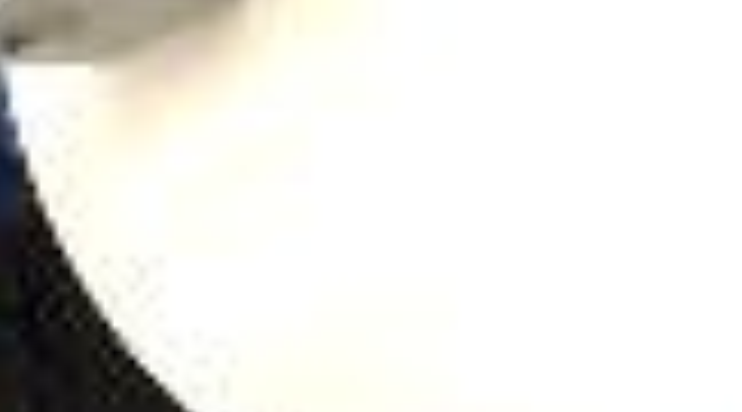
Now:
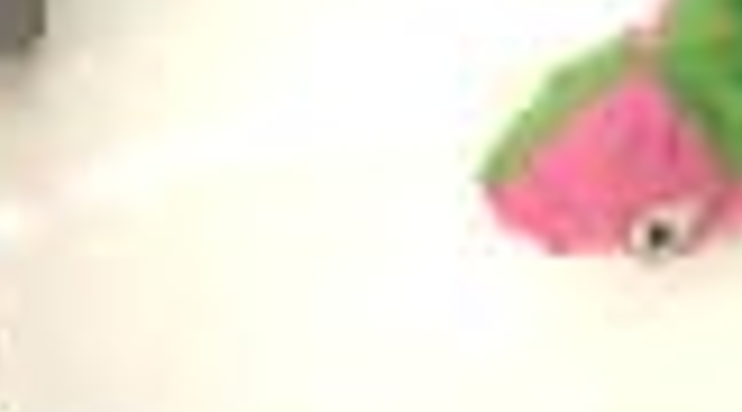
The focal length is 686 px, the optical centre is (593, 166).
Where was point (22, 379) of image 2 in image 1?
[232, 303]
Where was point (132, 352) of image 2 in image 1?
[358, 206]
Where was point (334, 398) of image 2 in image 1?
[558, 151]
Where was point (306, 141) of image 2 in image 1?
out of view
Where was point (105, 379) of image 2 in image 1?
[328, 250]
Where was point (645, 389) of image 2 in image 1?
out of view
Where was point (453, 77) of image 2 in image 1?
out of view
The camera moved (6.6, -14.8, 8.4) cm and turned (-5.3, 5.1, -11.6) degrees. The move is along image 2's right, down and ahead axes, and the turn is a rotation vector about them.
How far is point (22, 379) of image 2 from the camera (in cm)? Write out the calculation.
In image 1: (232, 303)
Lens distortion: too large to triangulate
Depth ≈ 37.6 cm
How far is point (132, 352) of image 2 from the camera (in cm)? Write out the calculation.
In image 1: (358, 206)
Lens distortion: too large to triangulate
Depth ≈ 32.3 cm
